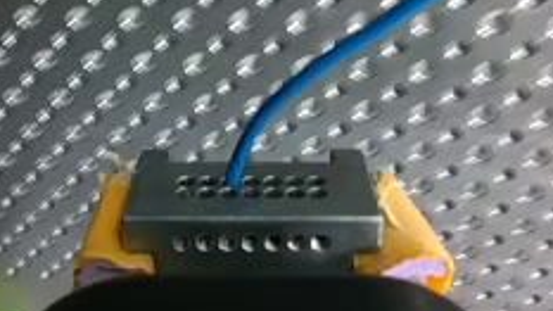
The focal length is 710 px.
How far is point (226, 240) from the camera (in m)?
0.113
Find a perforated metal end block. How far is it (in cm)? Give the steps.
Position in the image: (285, 226)
Edge pixels: (126, 212), (378, 212)
Size in pixels = 378 - 126 = 252 px
Real size: about 4.0 cm
Depth = focal length * real size / size in pixels = 710 * 4.0 / 252 = 11.3 cm
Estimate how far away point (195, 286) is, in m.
0.084
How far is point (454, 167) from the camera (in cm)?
27.3
